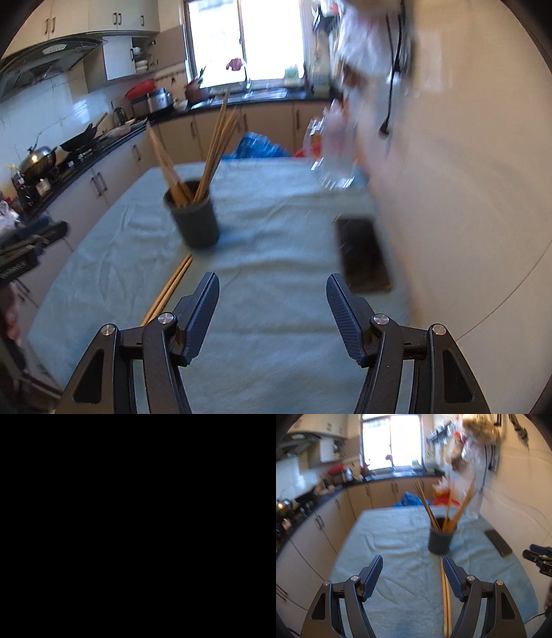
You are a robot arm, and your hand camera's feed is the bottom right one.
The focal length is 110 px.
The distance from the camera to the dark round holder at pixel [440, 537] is 0.3 meters.
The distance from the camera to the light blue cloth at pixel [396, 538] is 0.4 meters.
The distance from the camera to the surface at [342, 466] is 1.4 meters.
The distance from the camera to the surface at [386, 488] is 1.4 meters.
